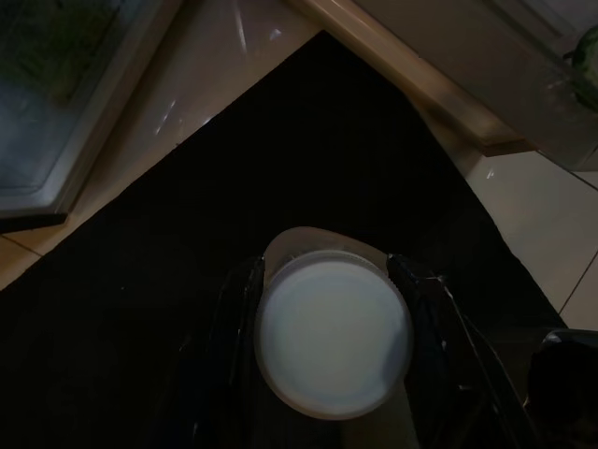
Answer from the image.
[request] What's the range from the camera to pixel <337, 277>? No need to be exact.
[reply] 85 millimeters
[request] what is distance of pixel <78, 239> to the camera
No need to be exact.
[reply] 524 millimeters
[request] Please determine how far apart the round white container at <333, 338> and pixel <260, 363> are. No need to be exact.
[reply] 17 millimeters
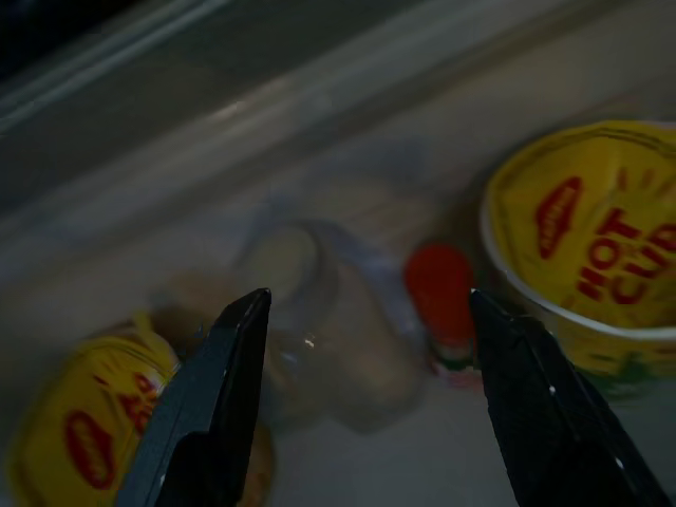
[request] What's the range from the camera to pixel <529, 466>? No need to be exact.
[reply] 73 millimeters
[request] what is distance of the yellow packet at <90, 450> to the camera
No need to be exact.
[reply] 184 millimeters
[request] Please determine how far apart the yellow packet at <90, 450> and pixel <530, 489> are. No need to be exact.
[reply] 188 millimeters
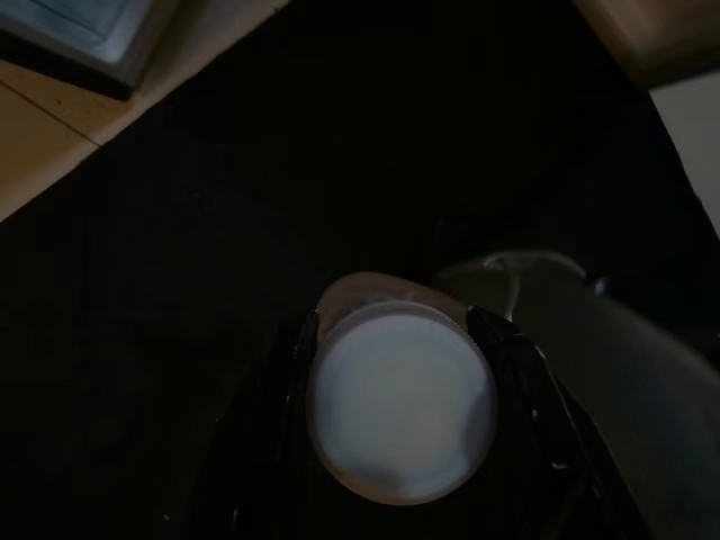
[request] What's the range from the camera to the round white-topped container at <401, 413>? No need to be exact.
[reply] 85 millimeters
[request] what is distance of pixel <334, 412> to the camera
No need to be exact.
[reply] 85 millimeters
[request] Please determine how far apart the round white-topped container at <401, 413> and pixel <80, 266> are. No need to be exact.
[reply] 579 millimeters
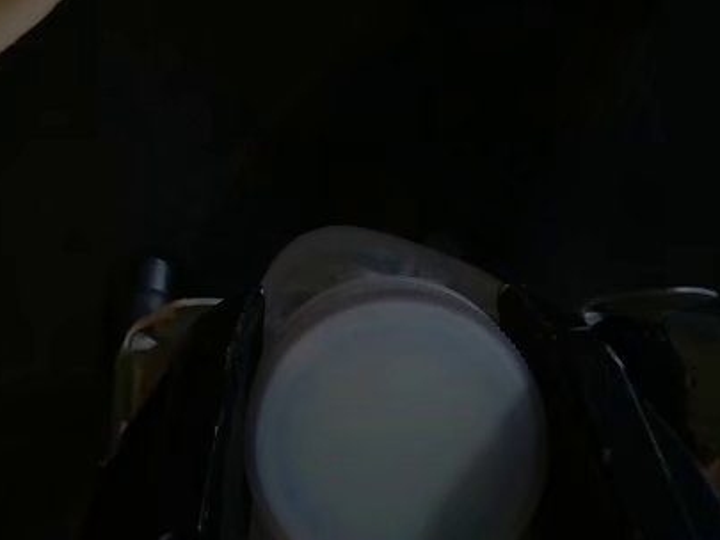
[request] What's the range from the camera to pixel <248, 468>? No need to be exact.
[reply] 83 millimeters
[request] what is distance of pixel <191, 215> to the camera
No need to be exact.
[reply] 558 millimeters
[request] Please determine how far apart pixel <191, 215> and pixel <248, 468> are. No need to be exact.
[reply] 494 millimeters
